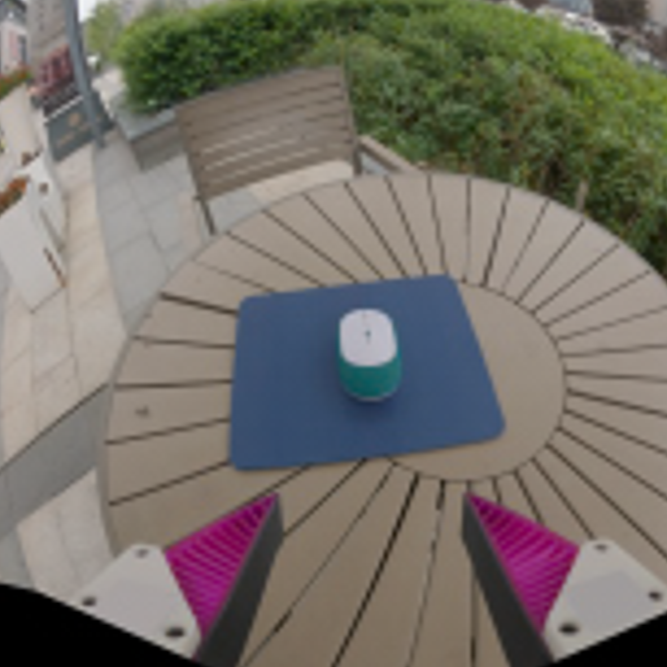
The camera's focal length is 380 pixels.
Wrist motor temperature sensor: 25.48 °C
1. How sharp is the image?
Rather blurry and low resolution
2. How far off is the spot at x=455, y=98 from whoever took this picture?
About 1.855 meters
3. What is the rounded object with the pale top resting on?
It is resting on a blue mat on the table.
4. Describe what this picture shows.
A gripper with pink-lined fingers faces a round slatted outdoor table holding a blue mat and a small white and green object, with a chair and a hedge behind it.
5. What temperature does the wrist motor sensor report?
25.48 °C
